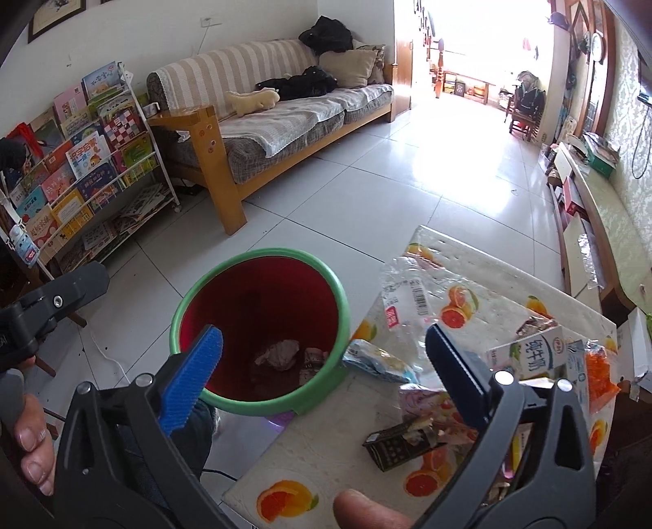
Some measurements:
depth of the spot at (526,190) ~1.32 meters
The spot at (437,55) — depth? ~2.59 meters
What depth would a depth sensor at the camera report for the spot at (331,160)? ~1.56 meters
